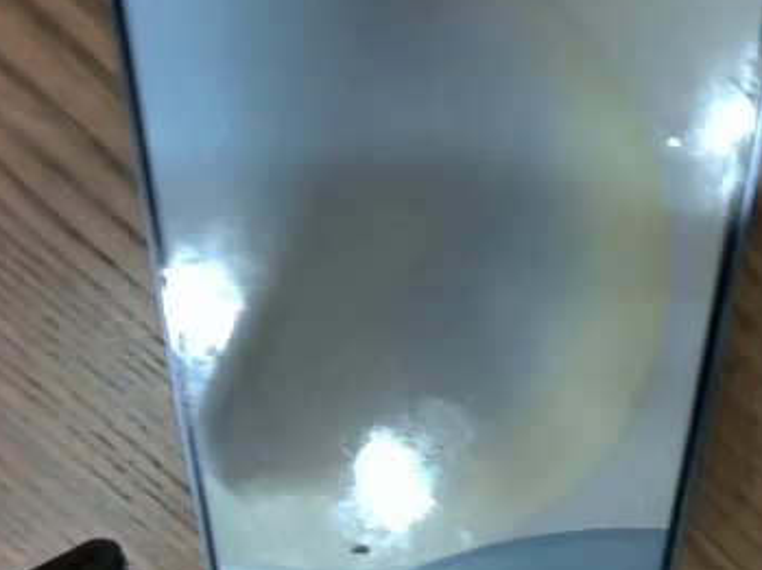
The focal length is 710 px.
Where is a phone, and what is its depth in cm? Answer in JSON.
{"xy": [450, 114], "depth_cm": 8.2}
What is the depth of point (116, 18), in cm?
8.1
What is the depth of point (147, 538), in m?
0.127
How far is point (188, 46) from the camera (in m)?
0.081
